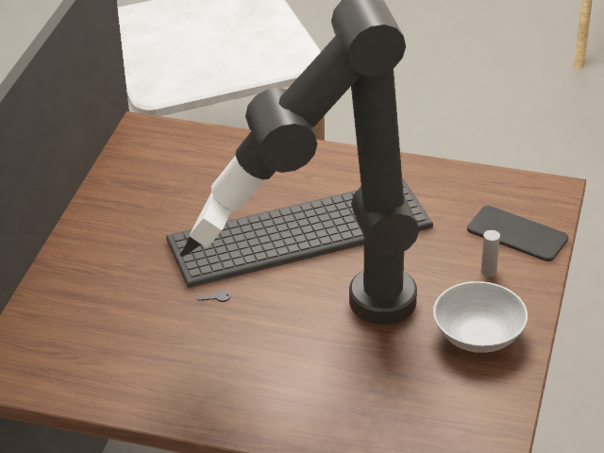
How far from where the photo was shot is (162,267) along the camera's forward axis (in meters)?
2.482

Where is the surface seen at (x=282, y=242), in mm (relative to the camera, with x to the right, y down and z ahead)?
(-32, 26, 2501)

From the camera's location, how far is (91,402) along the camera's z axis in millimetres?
2249

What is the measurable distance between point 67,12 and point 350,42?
2.134 feet

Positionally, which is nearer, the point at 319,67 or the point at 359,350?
the point at 319,67

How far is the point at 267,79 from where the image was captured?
10.490ft

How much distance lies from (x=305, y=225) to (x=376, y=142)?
0.409m

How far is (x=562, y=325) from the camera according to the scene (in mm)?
3264

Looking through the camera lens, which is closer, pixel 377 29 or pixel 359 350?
pixel 377 29

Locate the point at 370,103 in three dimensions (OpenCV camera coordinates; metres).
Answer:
(0.097, -0.174, 2.112)

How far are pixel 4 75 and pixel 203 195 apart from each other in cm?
159.6

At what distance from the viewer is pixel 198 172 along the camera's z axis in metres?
2.679

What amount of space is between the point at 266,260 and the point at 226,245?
3.02 inches

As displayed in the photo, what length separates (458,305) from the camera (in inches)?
93.28

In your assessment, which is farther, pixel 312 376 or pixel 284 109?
pixel 312 376

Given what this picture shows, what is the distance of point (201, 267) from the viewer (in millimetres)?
2455

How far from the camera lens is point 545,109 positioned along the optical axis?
12.740 ft
